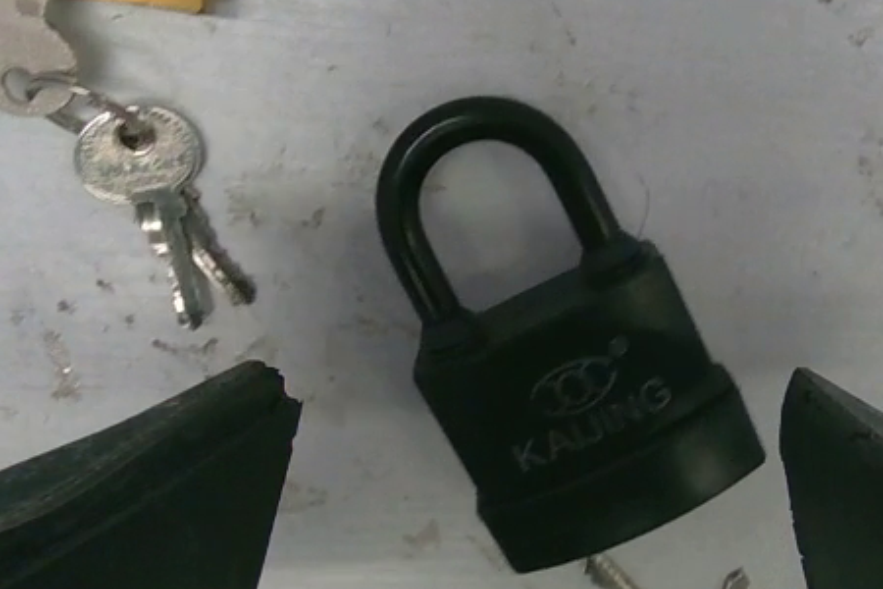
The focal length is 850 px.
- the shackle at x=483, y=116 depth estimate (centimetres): 16
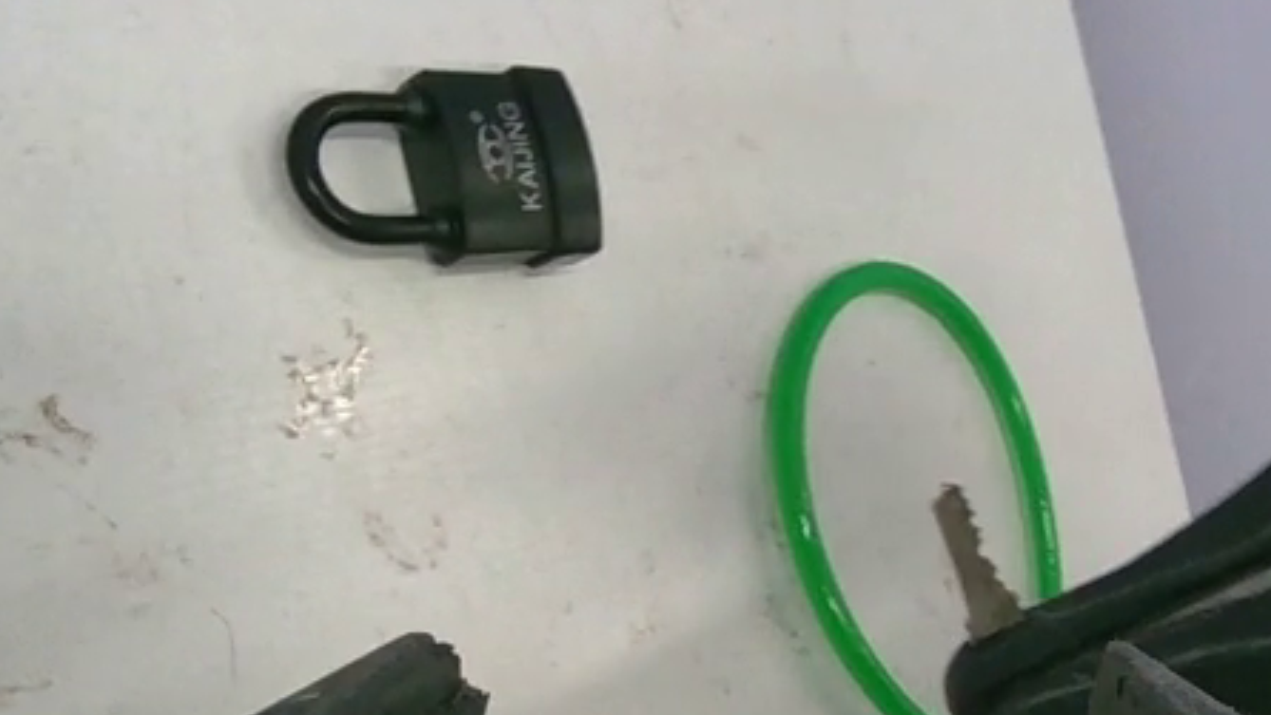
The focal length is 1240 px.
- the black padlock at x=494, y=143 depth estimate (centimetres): 35
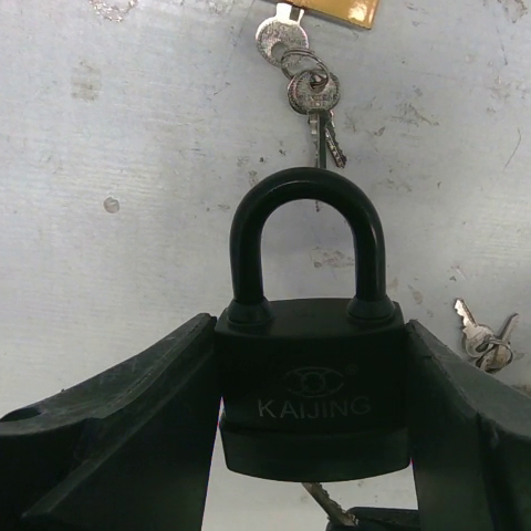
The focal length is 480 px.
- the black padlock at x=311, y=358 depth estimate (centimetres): 13
